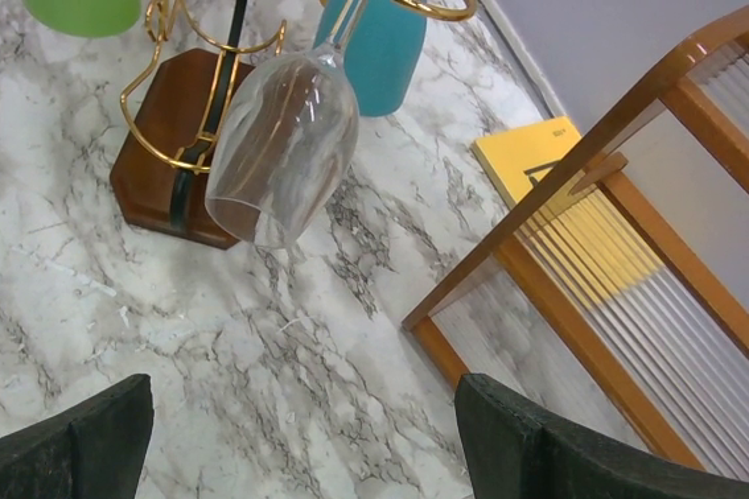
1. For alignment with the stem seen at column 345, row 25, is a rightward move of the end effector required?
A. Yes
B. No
A
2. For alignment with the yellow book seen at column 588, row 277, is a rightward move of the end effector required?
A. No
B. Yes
B
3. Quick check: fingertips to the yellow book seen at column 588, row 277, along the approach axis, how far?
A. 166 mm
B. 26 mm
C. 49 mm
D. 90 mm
A
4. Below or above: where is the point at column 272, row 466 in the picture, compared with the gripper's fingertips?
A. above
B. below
B
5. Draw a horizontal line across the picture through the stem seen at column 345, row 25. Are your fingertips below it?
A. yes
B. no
A
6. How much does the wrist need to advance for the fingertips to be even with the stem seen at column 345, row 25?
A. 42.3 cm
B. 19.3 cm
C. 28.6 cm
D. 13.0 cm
B
